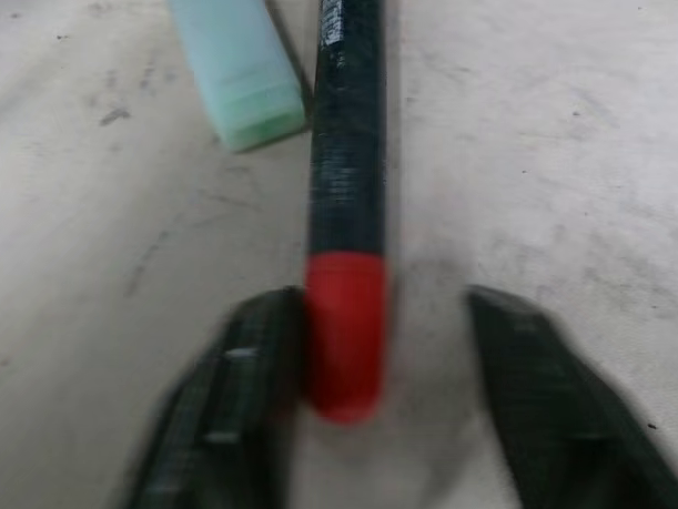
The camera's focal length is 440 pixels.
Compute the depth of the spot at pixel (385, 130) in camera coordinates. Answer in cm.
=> Somewhere near 11.2 cm.
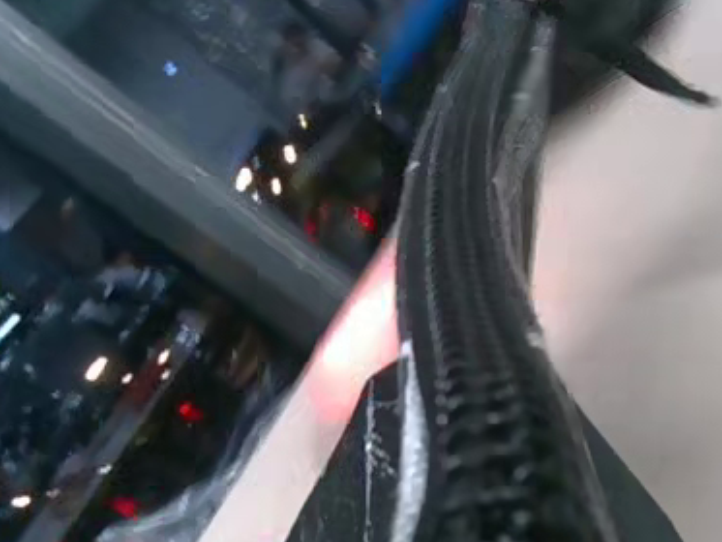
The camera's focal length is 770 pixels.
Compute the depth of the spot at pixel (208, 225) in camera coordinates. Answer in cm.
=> Somewhere near 89.9 cm.
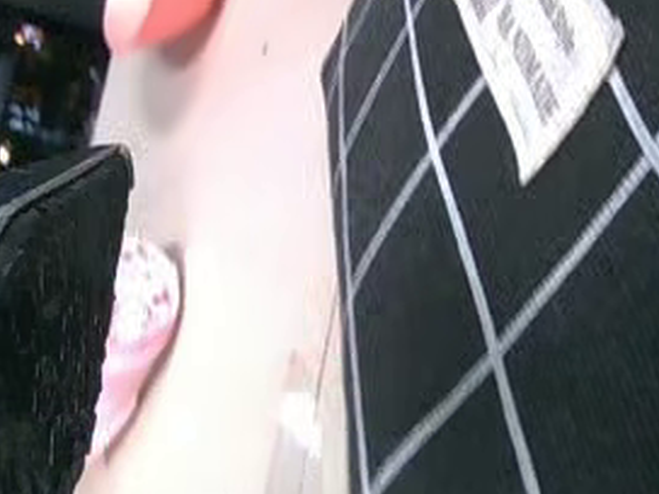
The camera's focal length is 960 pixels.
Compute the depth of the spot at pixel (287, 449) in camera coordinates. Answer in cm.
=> Somewhere near 24.5 cm.
